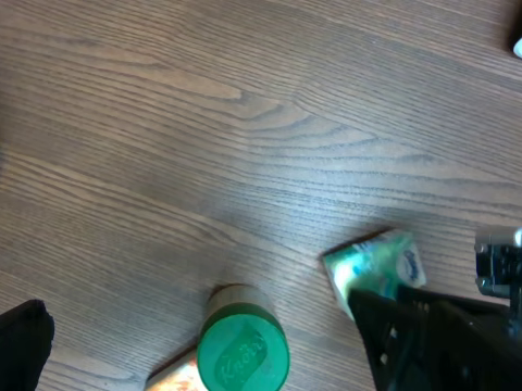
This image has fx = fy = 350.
Counting everything to the gripper's right as seen by the camera, is the teal packet near (x=372, y=265) one of the things counted?
Answer:
yes
From the camera's view, which of left or right makes the statement 'the green-lidded can near (x=241, y=347) lies to the ___ of the teal packet near (x=372, y=265)' true?
Answer:
left
